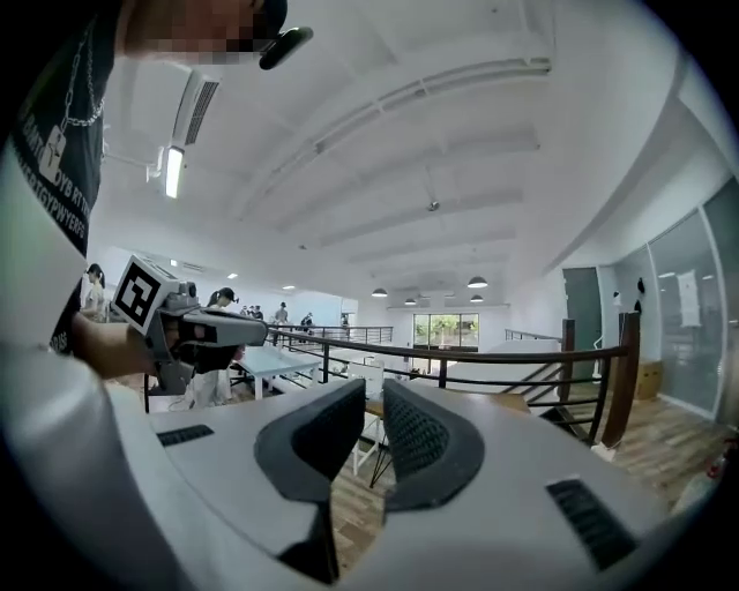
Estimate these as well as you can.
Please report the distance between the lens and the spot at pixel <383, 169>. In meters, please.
2.64
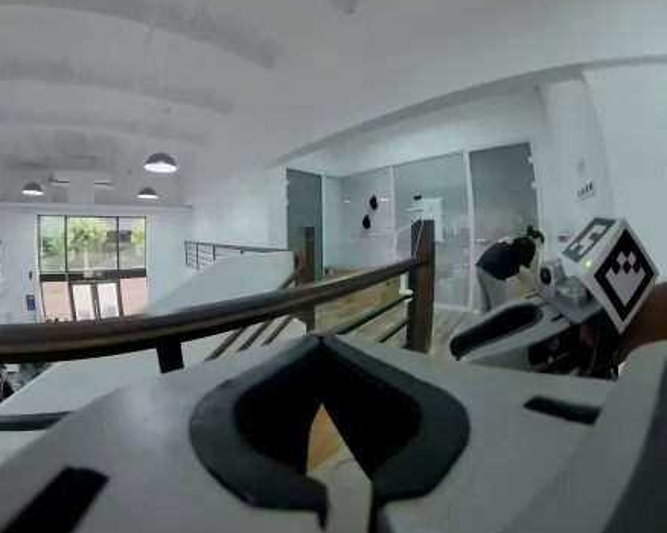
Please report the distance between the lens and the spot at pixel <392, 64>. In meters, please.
1.53
